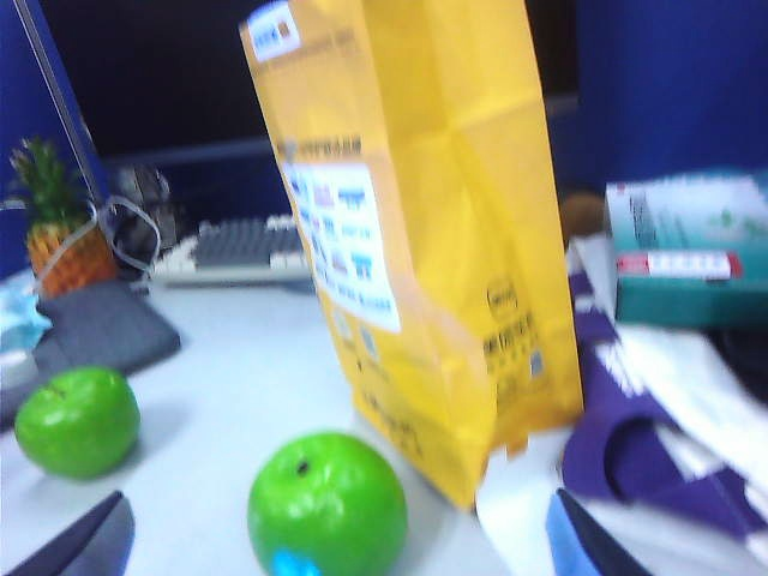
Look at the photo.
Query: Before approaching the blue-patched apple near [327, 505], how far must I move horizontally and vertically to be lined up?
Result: 2.3 cm to the left and 14.1 cm down.
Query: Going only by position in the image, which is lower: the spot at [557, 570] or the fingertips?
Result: The spot at [557, 570].
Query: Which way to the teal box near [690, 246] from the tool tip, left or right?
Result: Right.
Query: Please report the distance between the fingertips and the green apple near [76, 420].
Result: ~35.9 cm.
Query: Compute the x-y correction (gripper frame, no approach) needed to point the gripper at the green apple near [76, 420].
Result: 21.4 cm to the left and 19.7 cm down.
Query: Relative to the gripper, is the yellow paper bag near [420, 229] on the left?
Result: No.
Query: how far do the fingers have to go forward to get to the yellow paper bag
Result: ~17.0 cm.
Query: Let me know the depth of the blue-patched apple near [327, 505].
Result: ~25.7 cm.
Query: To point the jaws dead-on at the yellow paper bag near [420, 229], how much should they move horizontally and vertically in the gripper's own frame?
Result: 1.9 cm to the right and 2.9 cm down.
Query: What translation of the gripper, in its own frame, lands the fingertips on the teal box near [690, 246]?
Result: 20.0 cm to the right, 8.4 cm down and 26.2 cm forward.
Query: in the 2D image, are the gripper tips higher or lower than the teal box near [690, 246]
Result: Lower.
